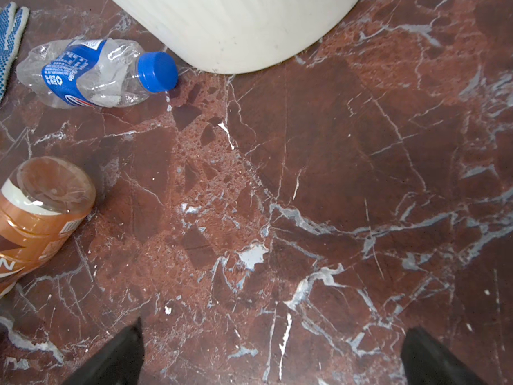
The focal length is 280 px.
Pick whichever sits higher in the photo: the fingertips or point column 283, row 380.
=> the fingertips
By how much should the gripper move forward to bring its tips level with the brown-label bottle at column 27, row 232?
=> 11.2 cm
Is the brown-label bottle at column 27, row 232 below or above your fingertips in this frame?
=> above
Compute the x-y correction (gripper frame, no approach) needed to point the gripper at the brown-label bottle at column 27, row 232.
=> left by 18.1 cm, then down by 3.9 cm
